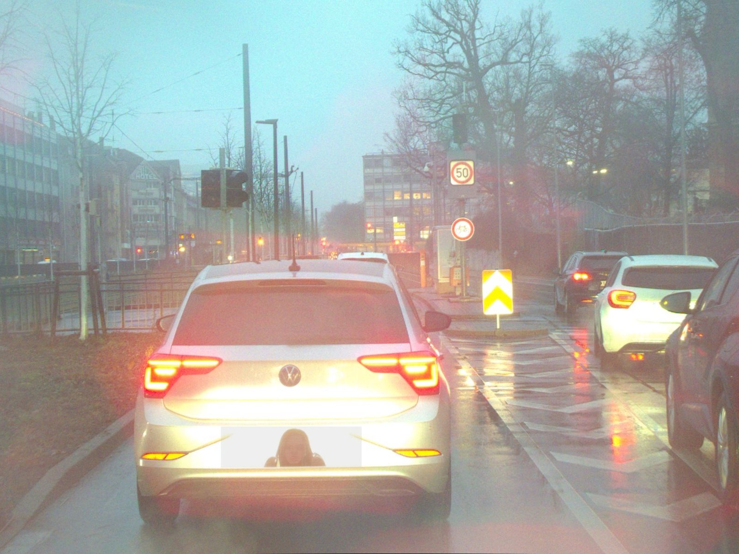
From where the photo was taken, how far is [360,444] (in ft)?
25.6

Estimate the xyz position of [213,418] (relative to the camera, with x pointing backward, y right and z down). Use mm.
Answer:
(-7813, -768, 690)

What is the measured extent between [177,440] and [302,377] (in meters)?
0.69

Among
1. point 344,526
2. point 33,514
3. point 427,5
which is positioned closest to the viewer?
point 344,526

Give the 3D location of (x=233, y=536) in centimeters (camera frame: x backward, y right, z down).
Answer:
(-777, -67, 126)

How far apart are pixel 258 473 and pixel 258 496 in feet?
0.39

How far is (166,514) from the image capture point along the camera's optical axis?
7777mm

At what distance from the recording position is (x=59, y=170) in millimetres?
7312

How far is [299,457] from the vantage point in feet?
25.7

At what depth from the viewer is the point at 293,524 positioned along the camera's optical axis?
306 inches

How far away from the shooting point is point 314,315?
26.0ft

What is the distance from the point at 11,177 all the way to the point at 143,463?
1574 millimetres

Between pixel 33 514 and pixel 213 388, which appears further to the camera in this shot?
pixel 33 514

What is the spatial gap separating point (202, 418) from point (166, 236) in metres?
0.92

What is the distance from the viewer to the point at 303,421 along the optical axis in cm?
786

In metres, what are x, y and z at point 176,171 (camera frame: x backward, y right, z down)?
(-7.48, -0.91, -0.50)

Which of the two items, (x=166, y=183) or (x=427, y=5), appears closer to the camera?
(x=166, y=183)

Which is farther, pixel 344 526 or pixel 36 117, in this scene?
pixel 344 526

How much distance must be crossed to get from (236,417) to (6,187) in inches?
63.3

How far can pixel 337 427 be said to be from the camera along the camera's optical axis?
790cm

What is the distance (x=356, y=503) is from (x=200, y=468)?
0.79 m

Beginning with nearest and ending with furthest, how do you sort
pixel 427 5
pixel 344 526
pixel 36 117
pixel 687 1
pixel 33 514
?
pixel 36 117 → pixel 344 526 → pixel 33 514 → pixel 427 5 → pixel 687 1

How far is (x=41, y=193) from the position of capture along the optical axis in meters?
7.20
